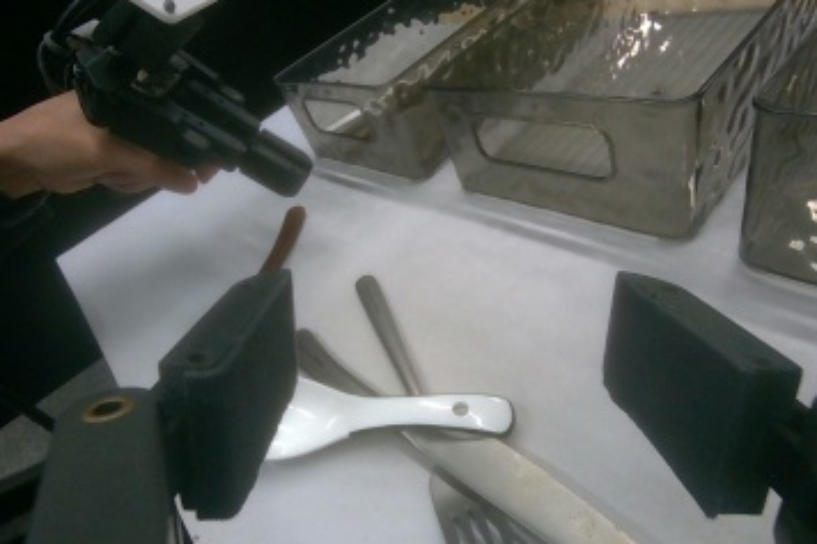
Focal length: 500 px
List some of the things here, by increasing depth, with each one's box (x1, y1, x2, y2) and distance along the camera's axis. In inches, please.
- silver table knife: [296, 331, 633, 544], 7.2 in
- white ceramic spoon: [266, 376, 514, 459], 9.0 in

